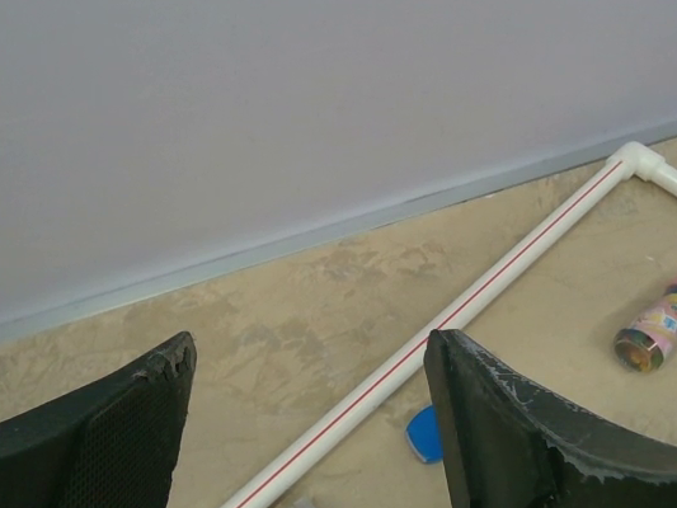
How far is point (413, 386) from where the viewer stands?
50.1cm

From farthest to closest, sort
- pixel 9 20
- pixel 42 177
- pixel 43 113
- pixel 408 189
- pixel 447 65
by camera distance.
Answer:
pixel 408 189, pixel 447 65, pixel 42 177, pixel 43 113, pixel 9 20

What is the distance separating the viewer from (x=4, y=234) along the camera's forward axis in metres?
0.480

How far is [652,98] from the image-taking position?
0.670 metres

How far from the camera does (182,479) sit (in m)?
0.460

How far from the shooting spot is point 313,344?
20.86 inches

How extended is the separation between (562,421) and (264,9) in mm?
391

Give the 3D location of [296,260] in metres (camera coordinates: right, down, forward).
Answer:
(-0.045, 0.007, 0.587)

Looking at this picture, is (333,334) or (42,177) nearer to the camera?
(42,177)

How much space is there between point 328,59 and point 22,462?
436mm

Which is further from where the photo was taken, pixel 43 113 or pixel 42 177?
pixel 42 177

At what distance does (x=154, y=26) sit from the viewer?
0.386 m

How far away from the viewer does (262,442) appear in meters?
0.476

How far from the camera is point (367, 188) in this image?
1.983ft

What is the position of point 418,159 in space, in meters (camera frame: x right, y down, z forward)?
(0.088, -0.104, 0.597)

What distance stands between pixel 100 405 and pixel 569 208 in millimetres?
583

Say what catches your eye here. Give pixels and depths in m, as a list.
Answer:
- little bottle (663, 324): 0.487 m

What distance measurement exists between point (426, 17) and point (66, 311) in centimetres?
44.5
